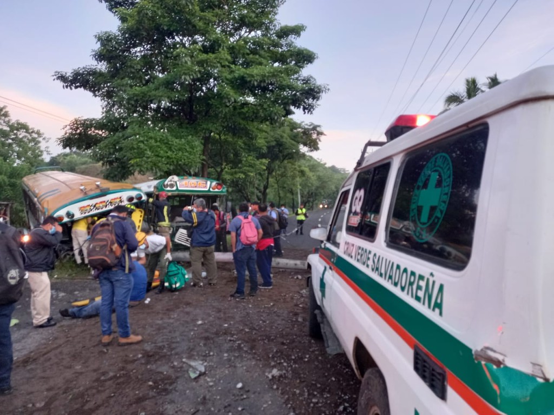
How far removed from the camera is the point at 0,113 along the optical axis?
3003 cm

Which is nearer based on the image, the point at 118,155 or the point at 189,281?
the point at 189,281

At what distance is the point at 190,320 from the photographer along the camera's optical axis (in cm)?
564

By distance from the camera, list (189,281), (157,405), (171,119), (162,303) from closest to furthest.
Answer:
1. (157,405)
2. (162,303)
3. (189,281)
4. (171,119)

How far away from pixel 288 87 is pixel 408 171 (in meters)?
11.5

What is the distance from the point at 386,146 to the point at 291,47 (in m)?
13.9

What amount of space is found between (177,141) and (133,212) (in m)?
3.05

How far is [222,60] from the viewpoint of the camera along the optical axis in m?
12.1

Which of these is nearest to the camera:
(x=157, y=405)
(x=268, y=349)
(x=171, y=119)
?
(x=157, y=405)

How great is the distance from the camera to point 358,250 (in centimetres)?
262

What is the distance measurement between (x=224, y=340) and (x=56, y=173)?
35.7 feet

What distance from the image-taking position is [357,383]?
373 centimetres

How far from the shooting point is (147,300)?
21.6ft

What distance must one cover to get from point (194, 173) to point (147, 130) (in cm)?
410

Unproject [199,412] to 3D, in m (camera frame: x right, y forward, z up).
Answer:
(-0.67, 3.29, -1.76)

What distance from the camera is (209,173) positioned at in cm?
2297

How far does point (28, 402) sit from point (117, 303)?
1.28 metres

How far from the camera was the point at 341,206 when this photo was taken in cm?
386

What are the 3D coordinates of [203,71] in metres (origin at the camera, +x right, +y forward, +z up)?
(-2.28, 11.84, 4.21)

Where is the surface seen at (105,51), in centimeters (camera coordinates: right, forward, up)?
(-574, 1280, 522)

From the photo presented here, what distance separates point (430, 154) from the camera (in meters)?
1.85

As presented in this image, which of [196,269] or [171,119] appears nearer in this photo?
[196,269]

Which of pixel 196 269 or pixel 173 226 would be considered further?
pixel 173 226
